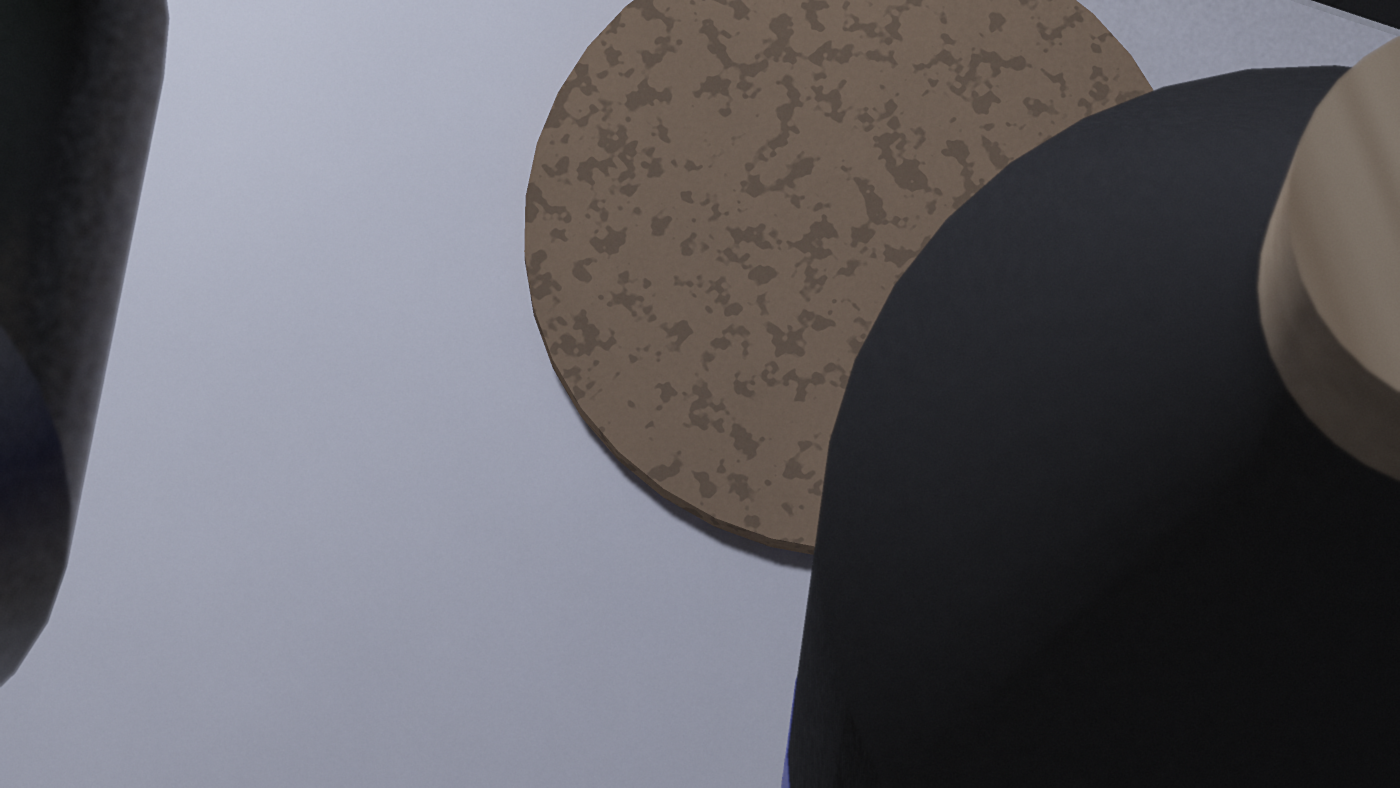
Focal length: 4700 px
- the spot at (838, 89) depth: 65.6 centimeters
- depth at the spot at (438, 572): 63.7 centimeters
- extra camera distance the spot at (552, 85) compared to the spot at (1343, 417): 33.1 centimeters
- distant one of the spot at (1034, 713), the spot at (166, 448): the spot at (166, 448)
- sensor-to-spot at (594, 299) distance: 64.6 centimeters
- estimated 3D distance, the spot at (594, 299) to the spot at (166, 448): 6.2 centimeters
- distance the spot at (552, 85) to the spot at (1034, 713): 29.9 centimeters
